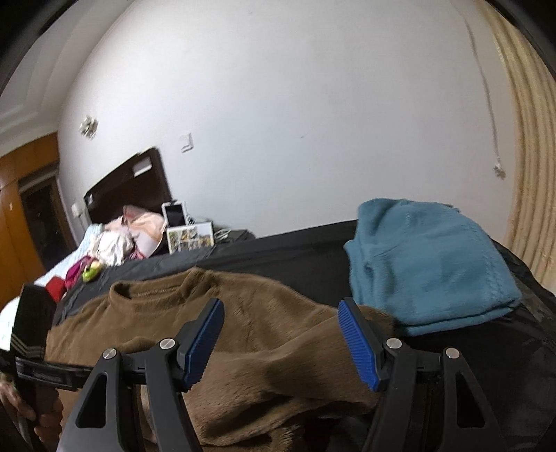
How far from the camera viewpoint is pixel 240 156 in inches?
37.79

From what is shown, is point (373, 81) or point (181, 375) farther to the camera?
point (373, 81)

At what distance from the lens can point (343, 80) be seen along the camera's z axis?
2.121 ft

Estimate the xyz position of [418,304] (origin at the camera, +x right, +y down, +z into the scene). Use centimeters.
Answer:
(14.8, 6.3, 19.1)

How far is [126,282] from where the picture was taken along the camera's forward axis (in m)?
0.372

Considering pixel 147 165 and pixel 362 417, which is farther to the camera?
pixel 147 165

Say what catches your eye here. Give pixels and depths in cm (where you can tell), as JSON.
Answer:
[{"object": "folded blue garment", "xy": [431, 261], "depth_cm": 22.0}, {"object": "curtain", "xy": [528, 146]}]

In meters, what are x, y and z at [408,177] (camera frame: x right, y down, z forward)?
(0.528, -0.282, 0.750)

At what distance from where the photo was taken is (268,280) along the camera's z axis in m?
0.309

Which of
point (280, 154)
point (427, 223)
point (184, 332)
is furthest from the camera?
point (280, 154)

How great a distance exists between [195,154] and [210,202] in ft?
0.950

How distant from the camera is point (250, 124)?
0.866m

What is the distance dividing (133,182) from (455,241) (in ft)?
5.704

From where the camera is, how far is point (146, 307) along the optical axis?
0.979 feet

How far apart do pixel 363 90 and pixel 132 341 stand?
99.4 centimetres

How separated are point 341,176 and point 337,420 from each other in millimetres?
872

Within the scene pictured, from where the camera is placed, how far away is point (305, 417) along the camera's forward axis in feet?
0.414

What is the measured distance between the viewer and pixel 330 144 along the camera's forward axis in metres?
0.804
